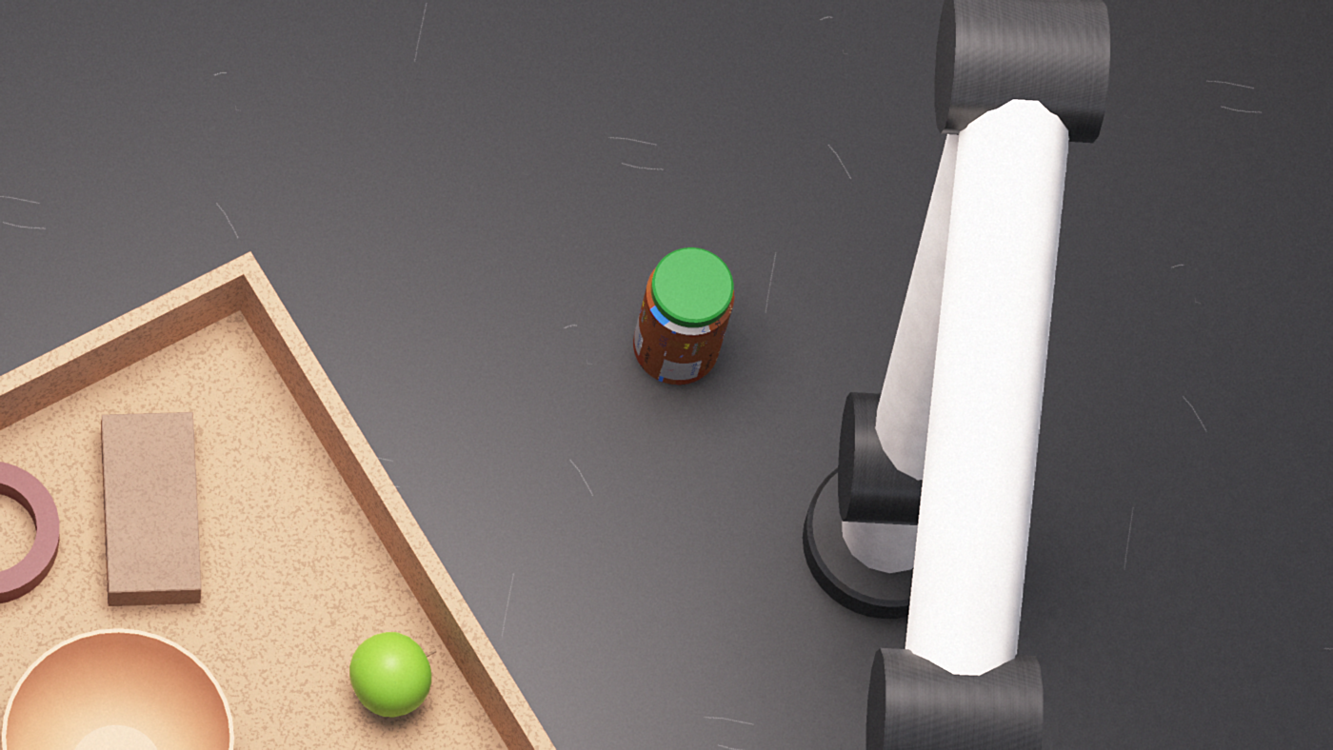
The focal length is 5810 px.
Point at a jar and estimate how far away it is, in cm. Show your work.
Position in the image: (684, 316)
Endpoints: (642, 305), (726, 327)
Span in pixels = sqrt((726 - 642)^2 + (327 - 305)^2) = 87 px
Physical span ≈ 6.8 cm
Depth = focal length * physical span / span in pixels = 5810 * 6.8 / 87 = 454.1 cm
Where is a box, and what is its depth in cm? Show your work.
Position in the image: (150, 509)
Endpoints: (147, 413), (155, 604)
Span in pixels = sqrt((155 - 147)^2 + (604 - 413)^2) = 191 px
Physical span ≈ 15.4 cm
Depth = focal length * physical span / span in pixels = 5810 * 15.4 / 191 = 468.5 cm
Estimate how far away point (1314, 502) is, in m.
4.66
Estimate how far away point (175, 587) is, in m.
4.49
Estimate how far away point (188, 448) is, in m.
4.53
